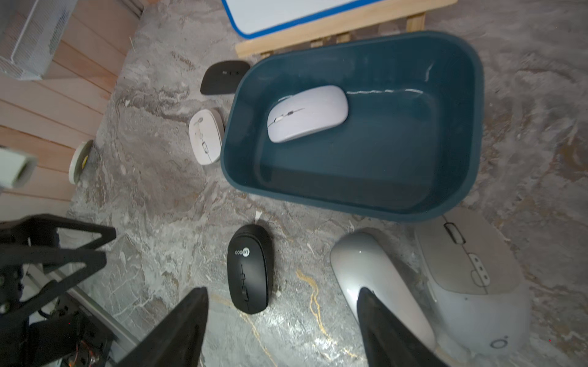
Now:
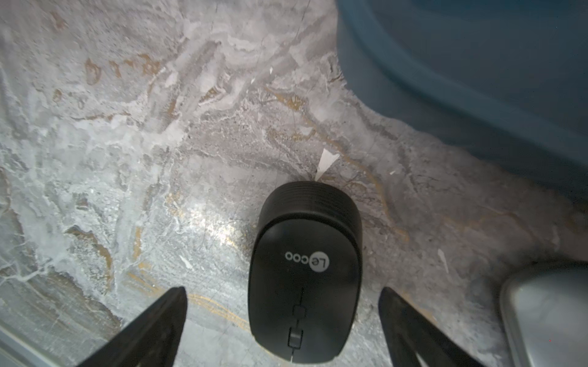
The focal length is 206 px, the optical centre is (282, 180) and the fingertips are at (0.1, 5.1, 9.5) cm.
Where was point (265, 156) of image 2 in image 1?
[235, 219]
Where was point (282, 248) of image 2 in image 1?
[234, 250]
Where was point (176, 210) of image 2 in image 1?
[204, 252]
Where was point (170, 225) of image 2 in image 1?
[202, 260]
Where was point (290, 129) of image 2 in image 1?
[243, 206]
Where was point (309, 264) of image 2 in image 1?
[242, 254]
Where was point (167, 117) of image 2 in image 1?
[200, 213]
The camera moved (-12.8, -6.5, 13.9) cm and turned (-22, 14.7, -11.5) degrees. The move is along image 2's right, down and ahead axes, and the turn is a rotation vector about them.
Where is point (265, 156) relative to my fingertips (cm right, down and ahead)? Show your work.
Match in image 1: (235, 219)
Lens distortion: small
Corrected for the turn = (235, 219) rotated by (22, -14.7, 11.5) degrees = (174, 122)
Disparity in x = 174 - 265 = -91 px
Pixels from centre = 174 - 282 = -108 px
Depth = (focal length · move right - pixels from centre · move ahead) / disparity = (206 · (-12.8) - (-108) · 13.9) / (-91) = (-2636.8 - (-1501.2)) / (-91) = -1135.6 / (-91) = 12.5 cm
Right of the camera = (x - centre x) · depth / focal length = (265 - 282) · 12.5 / 206 = -1.0 cm
Down from the camera = (y - centre y) · depth / focal length = (156 - 180) · 12.5 / 206 = -1.5 cm
From the fingertips = (right, down, depth) - fingertips = (-1.0, -1.5, 12.5) - (0.1, 5.1, 9.5) = (-1.1, -6.6, 3.0) cm
Would closing now pinch that exact spot? no
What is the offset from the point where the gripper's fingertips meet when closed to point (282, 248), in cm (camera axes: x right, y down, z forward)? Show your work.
Match in image 1: (234, 250)
Lens distortion: small
Corrected for the turn = (234, 250) rotated by (22, -14.7, 11.5) degrees = (171, 154)
Disparity in x = 171 - 282 = -111 px
Pixels from centre = 171 - 282 = -111 px
Depth = (focal length · move right - pixels from centre · move ahead) / disparity = (206 · (-12.8) - (-111) · 13.9) / (-111) = (-2636.8 - (-1542.9)) / (-111) = -1093.9 / (-111) = 9.9 cm
Right of the camera ≈ 0.0 cm
Down from the camera ≈ 3.0 cm
From the fingertips = (right, down, depth) - fingertips = (0.0, 3.0, 9.9) - (0.1, 5.1, 9.5) = (-0.1, -2.1, 0.4) cm
Would closing now pinch that exact spot? maybe
